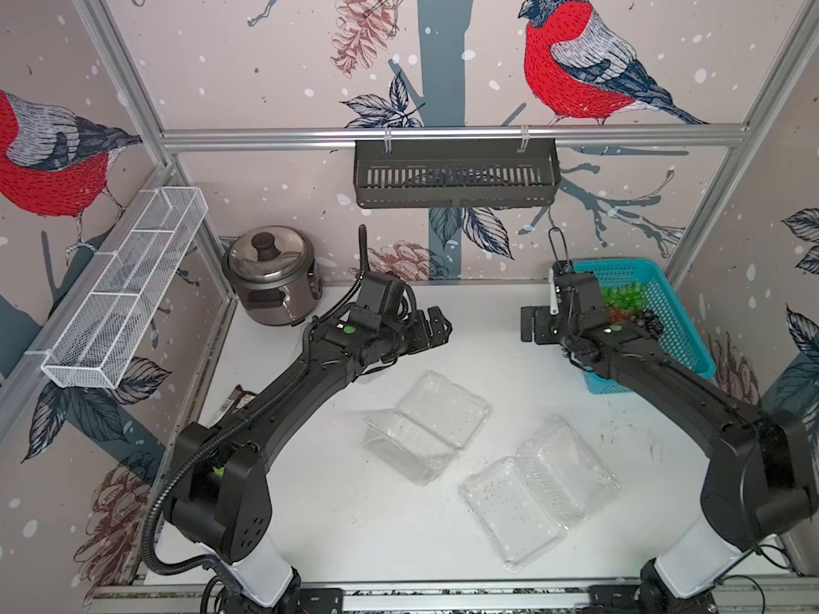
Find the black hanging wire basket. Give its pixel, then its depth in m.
(403, 173), 1.086 m
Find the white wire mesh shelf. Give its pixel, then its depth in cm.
(97, 350), 71.0 cm
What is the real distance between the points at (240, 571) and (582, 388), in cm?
76.1
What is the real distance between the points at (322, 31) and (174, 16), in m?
0.251
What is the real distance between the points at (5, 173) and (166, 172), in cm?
35.7
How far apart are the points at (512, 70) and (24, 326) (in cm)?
92.1
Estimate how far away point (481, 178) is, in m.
1.076
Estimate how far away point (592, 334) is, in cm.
65.2
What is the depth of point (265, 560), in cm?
58.1
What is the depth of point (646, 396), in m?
0.592
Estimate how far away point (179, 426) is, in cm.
103.7
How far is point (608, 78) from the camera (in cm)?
89.0
